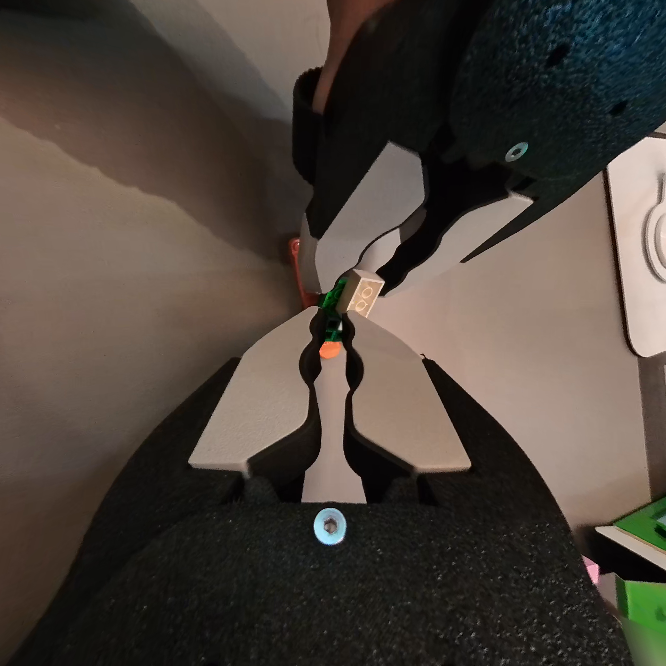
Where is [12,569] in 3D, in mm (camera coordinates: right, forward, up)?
(-141, 123, -104)

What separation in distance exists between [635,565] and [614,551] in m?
0.024

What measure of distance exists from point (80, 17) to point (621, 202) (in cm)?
43.2

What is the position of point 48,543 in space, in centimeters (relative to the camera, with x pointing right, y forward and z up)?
(-13.0, 12.7, -9.6)

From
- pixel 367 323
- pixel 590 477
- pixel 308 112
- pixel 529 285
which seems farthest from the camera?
pixel 590 477

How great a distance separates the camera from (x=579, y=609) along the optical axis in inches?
1.71

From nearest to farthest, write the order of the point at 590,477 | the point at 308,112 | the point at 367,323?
1. the point at 308,112
2. the point at 367,323
3. the point at 590,477

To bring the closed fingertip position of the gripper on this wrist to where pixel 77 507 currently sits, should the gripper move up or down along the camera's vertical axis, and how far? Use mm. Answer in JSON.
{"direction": "down", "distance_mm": 92}

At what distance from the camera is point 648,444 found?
29.2 cm

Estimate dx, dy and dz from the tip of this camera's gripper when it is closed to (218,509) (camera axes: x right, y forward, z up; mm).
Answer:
(-21, -92, -42)

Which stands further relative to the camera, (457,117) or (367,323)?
(367,323)

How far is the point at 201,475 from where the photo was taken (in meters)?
0.061

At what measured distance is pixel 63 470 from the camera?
0.130 m

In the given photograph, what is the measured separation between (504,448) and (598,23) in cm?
8.9

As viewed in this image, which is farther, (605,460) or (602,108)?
(605,460)

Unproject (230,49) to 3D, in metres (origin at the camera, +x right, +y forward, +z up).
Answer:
(-0.058, 0.158, 0.161)

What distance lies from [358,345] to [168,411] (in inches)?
4.36

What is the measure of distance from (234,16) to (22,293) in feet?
0.610

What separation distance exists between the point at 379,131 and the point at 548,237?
0.832ft

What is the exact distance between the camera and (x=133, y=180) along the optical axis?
0.142 meters

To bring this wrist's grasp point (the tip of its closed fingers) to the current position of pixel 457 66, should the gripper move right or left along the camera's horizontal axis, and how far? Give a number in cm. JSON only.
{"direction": "right", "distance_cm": 2.6}

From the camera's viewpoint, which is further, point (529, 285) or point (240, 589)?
point (529, 285)

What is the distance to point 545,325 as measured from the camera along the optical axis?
24.3 cm

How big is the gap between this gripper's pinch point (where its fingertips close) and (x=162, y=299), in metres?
0.089

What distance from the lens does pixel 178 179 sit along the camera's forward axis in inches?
5.85

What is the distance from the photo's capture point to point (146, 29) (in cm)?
14.4

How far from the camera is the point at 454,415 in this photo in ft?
0.246
